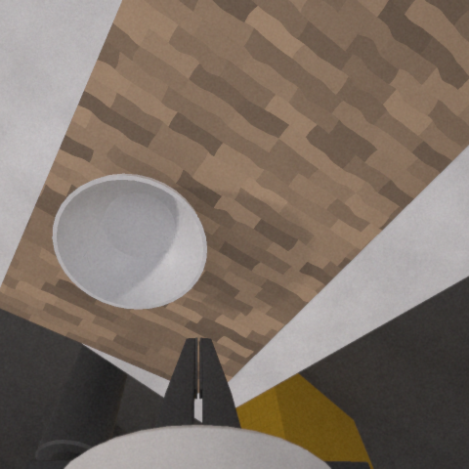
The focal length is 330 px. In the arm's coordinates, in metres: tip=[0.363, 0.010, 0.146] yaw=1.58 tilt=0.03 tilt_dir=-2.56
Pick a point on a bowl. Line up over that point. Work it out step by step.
Bowl: pixel (130, 241)
Where the gripper would land: (201, 231)
Gap right in the picture ≈ -0.061 m
Gap up in the picture ≈ -0.031 m
Picture right, in the arm's axes = (cos(yaw), sin(yaw)) = (cos(1.58), sin(1.58)) = (-0.009, 1.000)
Picture up, in the arm's axes = (-sin(yaw), cos(yaw)) = (-1.000, -0.009)
Move = gap right · picture right + gap up · picture up = -0.061 · (-0.009, 1.000) + (-0.031) · (-1.000, -0.009) = (0.032, -0.061) m
Goal = tip + move = (0.363, 0.010) + (0.032, -0.061) = (0.395, -0.051) m
Length of the move = √(0.032² + (-0.061)²) = 0.069 m
Lined up before the move (within 0.02 m)? 0.069 ≥ 0.02, so no
